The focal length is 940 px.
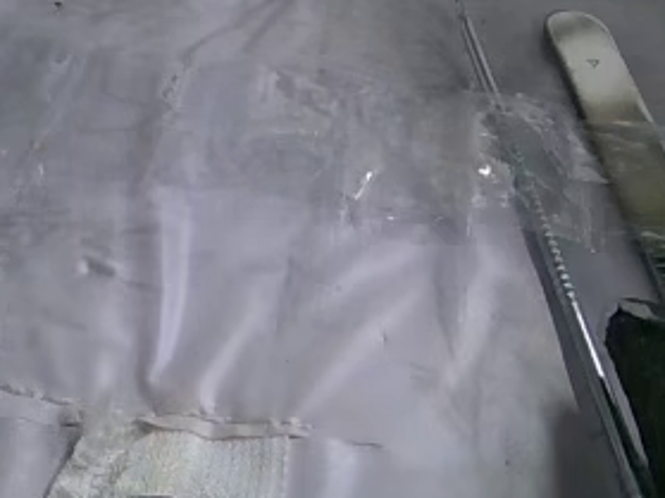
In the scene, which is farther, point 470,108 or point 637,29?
point 637,29

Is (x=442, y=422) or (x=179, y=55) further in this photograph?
(x=179, y=55)

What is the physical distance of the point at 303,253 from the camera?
0.410 ft

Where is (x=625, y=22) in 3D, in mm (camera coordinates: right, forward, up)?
(56, 188, 44)

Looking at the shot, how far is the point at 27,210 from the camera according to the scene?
0.12 metres

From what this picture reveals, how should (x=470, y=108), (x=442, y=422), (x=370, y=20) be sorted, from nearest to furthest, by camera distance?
1. (x=442, y=422)
2. (x=470, y=108)
3. (x=370, y=20)

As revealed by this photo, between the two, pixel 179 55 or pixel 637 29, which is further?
pixel 637 29

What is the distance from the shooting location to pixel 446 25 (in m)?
0.18

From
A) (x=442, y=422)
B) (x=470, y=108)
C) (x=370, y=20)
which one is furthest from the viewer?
(x=370, y=20)

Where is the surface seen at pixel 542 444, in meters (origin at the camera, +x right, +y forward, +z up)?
(0.023, 0.107, -0.021)

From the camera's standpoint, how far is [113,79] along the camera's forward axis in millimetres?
151

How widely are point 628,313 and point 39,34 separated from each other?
108 millimetres

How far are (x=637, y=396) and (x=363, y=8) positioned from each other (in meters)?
0.10

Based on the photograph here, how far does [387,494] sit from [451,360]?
21mm

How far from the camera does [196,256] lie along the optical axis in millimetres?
122

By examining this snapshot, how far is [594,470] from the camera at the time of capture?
0.345 ft

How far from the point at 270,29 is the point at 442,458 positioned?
95 mm

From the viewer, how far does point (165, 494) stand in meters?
0.10

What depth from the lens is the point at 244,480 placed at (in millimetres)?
98

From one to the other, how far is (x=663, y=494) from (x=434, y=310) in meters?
0.03

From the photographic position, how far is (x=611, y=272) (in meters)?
0.13

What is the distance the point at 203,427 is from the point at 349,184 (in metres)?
0.05

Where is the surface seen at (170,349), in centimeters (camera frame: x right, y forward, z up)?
(-1.9, 11.0, -1.2)
